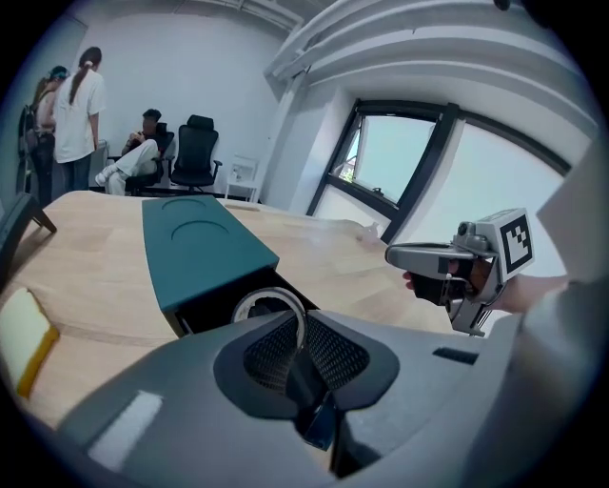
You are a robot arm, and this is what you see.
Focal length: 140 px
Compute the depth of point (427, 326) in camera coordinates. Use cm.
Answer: 27.7 centimeters
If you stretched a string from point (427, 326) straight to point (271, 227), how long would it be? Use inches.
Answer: 20.5 inches
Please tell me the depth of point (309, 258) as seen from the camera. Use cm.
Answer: 35.7 centimeters
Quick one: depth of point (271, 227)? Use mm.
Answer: 421 millimeters
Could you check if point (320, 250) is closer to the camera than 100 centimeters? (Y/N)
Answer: Y
